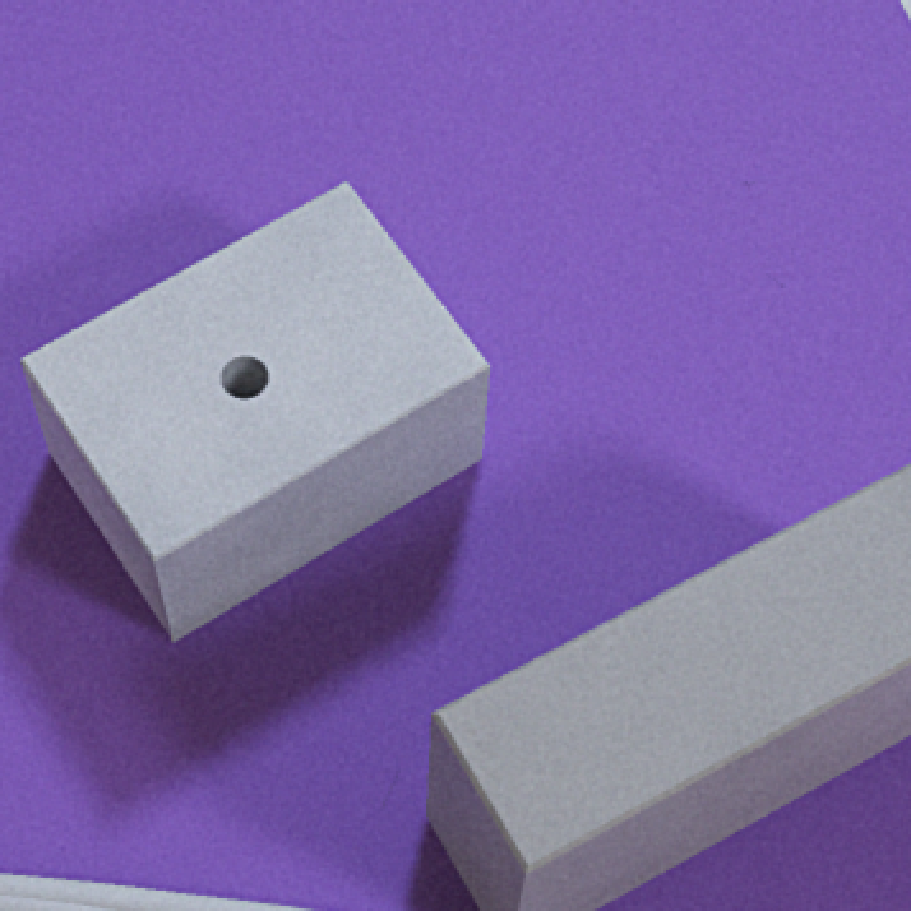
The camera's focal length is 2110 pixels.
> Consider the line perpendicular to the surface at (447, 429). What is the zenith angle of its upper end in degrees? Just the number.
90
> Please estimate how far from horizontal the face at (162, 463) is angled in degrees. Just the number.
0
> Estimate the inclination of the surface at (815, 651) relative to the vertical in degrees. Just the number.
90
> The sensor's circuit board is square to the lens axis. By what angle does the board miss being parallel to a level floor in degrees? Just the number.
27
